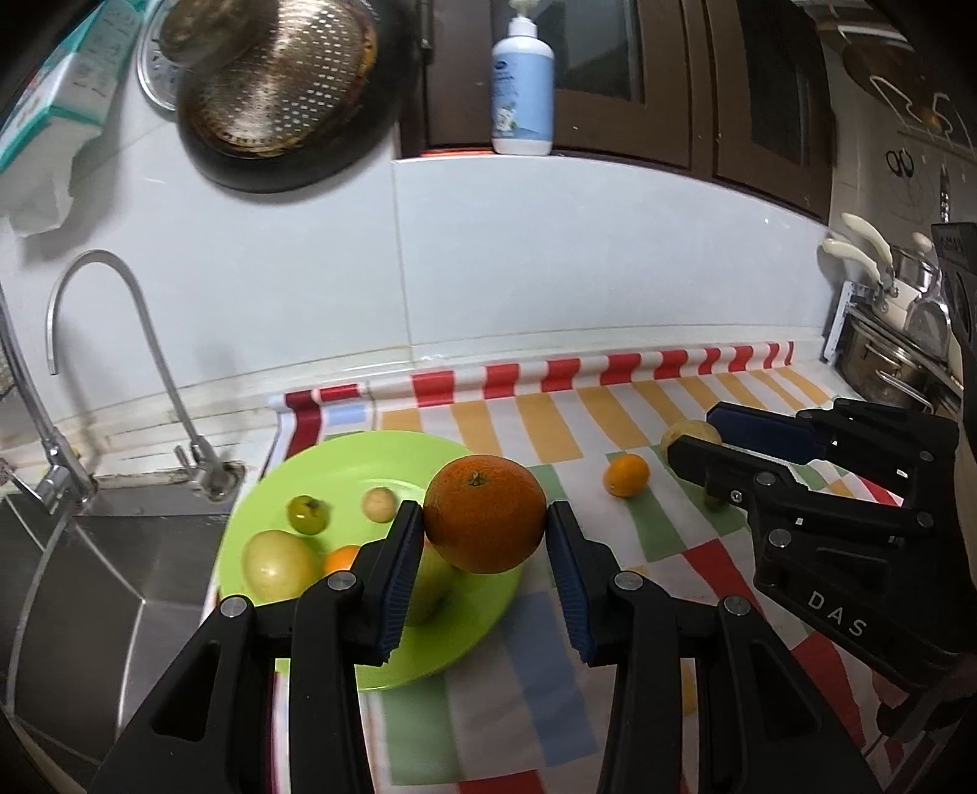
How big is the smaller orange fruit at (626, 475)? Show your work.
True size ≈ 3.5 cm
Edge pixels: (619, 497), (634, 454)
Apparent size = √((634 − 619)² + (497 − 454)²) = 46 px
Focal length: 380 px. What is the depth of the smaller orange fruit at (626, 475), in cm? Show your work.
Distance from the camera = focal length × true size ÷ apparent size = 380 × 3.5 ÷ 46 = 28.9 cm
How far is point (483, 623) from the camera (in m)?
0.184
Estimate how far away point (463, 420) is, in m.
0.369
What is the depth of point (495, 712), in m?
0.152
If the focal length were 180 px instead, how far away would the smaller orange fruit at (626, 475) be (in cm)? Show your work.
Distance from the camera = focal length × true size ÷ apparent size = 180 × 3.5 ÷ 46 = 13.7 cm
